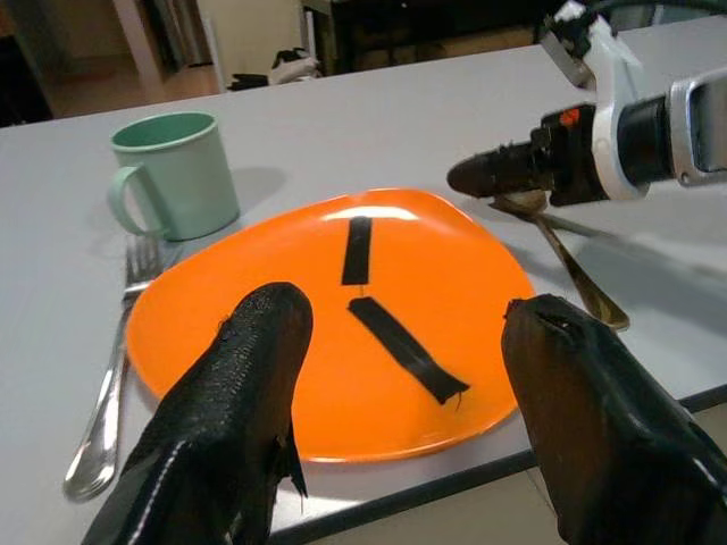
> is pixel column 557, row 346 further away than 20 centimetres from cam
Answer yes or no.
no
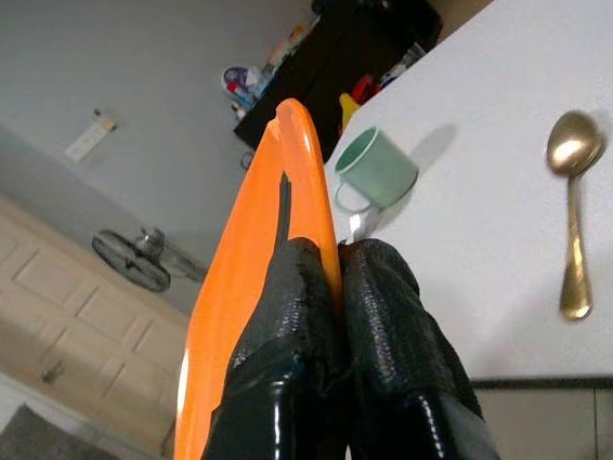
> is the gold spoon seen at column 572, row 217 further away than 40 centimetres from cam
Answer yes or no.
no
